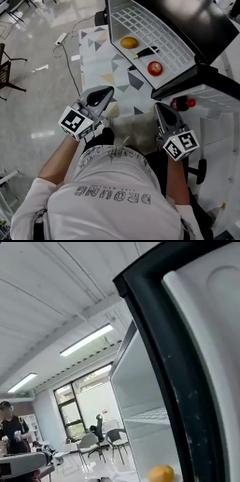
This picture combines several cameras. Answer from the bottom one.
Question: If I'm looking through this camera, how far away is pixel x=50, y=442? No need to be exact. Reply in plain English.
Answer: The z-distance from the camera to pixel x=50, y=442 is 329 cm.

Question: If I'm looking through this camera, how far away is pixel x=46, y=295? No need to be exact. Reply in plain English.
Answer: The z-distance from the camera to pixel x=46, y=295 is 184 cm.

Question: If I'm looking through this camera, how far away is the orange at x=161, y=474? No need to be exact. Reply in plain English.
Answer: The z-distance from the camera to the orange at x=161, y=474 is 34 cm.

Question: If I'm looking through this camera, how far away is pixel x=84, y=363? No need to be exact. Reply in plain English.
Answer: The z-distance from the camera to pixel x=84, y=363 is 384 cm.

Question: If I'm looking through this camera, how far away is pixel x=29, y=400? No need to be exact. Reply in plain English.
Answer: The z-distance from the camera to pixel x=29, y=400 is 362 cm.

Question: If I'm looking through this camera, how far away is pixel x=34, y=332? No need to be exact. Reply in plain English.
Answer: The z-distance from the camera to pixel x=34, y=332 is 232 cm.

